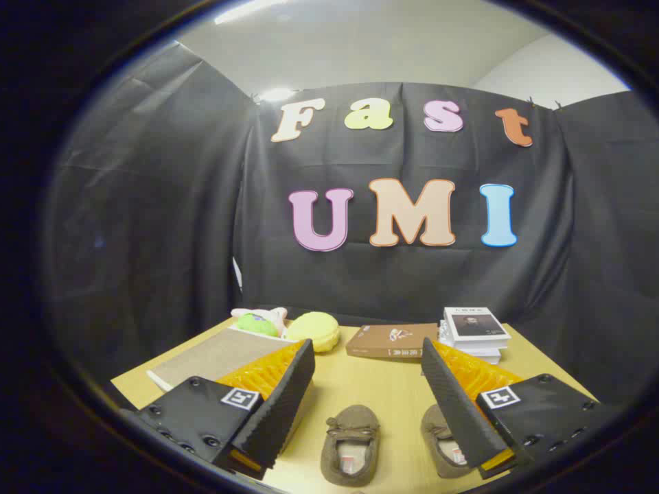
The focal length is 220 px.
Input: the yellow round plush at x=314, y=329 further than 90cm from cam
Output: No
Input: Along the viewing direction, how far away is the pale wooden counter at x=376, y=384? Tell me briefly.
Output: Around 44.6cm.
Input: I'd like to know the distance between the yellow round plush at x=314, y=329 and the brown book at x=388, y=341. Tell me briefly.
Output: roughly 22.2cm
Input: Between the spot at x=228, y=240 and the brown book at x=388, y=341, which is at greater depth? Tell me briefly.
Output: My answer is the spot at x=228, y=240.
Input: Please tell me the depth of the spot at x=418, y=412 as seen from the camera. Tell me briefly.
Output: I'd estimate 31.5cm.
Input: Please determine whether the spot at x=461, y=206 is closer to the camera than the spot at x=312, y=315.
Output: No
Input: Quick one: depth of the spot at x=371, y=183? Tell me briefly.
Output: Depth: 95.0cm.
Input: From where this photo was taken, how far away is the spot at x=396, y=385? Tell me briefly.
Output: Maybe 42.8cm.
